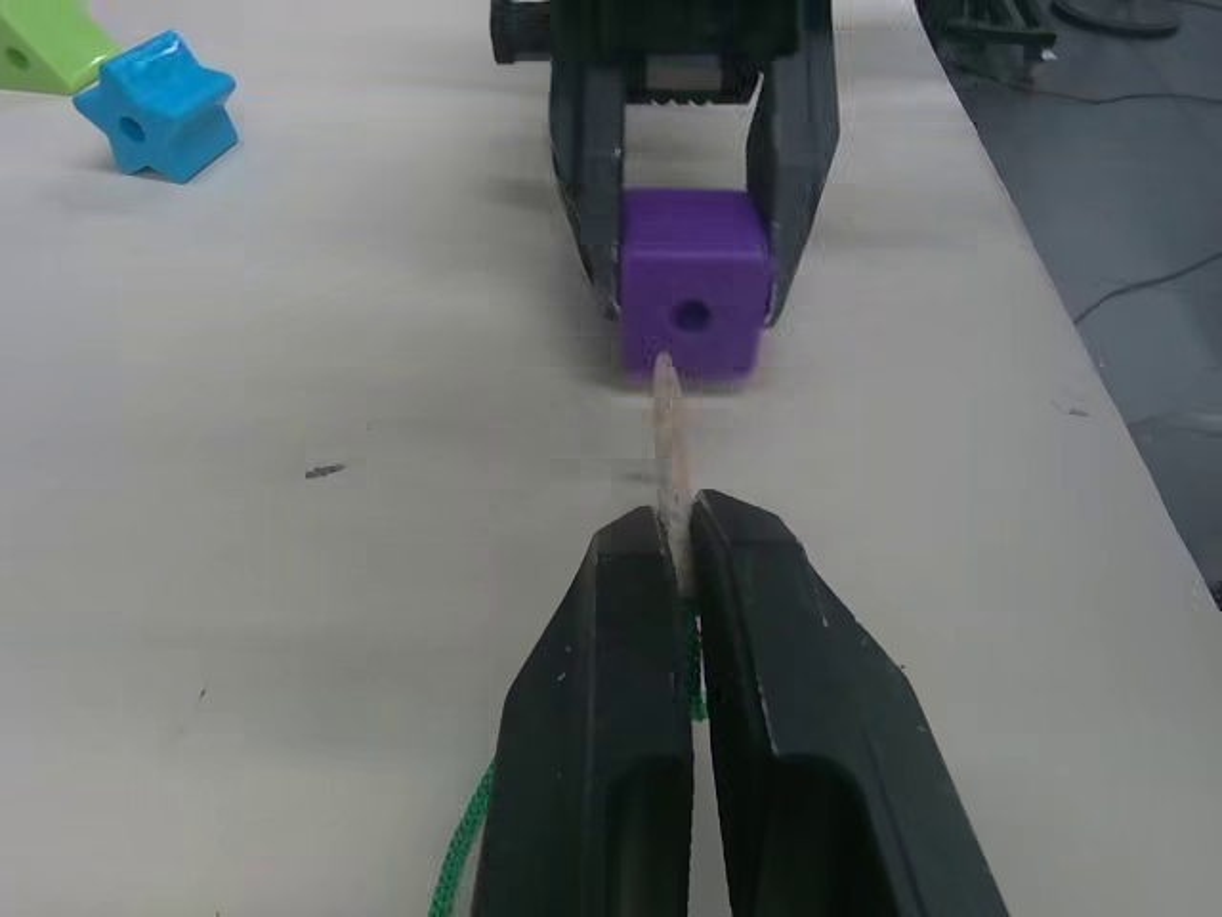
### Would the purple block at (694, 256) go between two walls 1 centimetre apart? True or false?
False.

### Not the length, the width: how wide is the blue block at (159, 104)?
Roughly 3.7 centimetres.

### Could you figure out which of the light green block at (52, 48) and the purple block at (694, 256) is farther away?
The light green block.

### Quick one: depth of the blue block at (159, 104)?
Roughly 19.9 centimetres.

